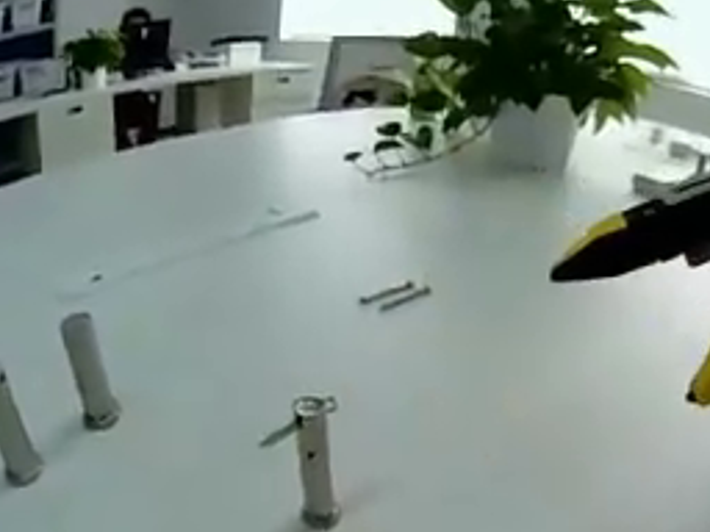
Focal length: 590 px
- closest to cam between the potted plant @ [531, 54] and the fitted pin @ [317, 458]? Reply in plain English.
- the fitted pin
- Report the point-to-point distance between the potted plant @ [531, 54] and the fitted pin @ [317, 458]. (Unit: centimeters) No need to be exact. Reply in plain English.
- About 73 centimeters, straight-line.
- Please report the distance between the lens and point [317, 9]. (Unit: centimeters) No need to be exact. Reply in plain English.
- About 389 centimeters from the camera.
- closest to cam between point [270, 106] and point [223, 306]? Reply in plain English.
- Going with point [223, 306].
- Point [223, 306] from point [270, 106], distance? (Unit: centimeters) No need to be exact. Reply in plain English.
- Somewhere around 298 centimeters.
